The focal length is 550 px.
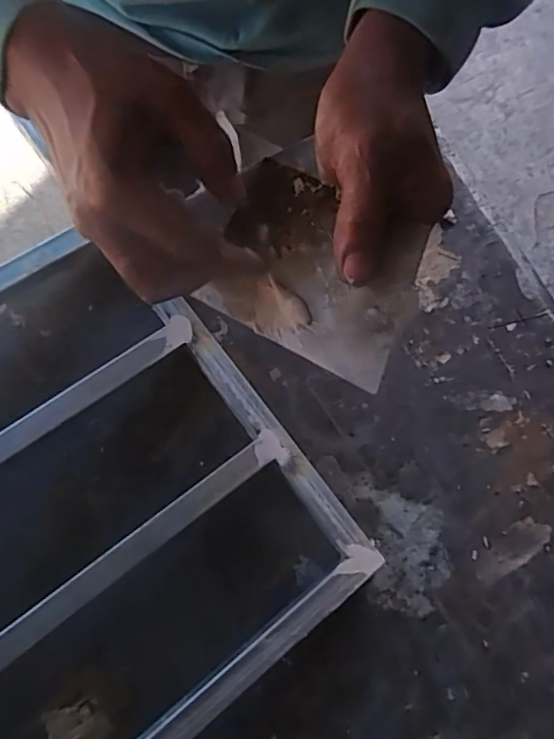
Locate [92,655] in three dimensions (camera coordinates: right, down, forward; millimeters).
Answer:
(-139, 215, 417)

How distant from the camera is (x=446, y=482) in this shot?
1.454ft

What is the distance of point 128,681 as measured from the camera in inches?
16.03

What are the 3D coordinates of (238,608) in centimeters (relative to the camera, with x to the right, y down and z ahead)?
(-3.0, 18.3, 42.5)

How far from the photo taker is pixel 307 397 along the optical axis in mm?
456

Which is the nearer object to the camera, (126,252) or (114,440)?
(126,252)

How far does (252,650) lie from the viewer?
0.385 meters

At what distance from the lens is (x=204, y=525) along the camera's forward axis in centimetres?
43.9

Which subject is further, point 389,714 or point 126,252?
point 389,714

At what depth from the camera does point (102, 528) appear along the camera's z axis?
16.88 inches

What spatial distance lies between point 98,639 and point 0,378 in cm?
21.8

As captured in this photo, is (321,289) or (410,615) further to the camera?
(410,615)

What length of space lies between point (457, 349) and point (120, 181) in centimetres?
31.2

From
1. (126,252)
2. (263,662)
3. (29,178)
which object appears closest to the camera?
(126,252)

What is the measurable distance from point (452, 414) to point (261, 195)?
0.249 m

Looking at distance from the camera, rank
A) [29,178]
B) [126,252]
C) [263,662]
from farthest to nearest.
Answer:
[29,178] > [263,662] > [126,252]

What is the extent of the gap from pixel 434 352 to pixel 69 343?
30.4 cm

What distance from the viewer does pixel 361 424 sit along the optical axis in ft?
1.483

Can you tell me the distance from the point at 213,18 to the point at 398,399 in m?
0.357

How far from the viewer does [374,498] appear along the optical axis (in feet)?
1.448

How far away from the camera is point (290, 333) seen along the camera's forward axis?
1.024ft

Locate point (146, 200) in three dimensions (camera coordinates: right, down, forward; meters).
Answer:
(-0.064, -0.083, 0.272)
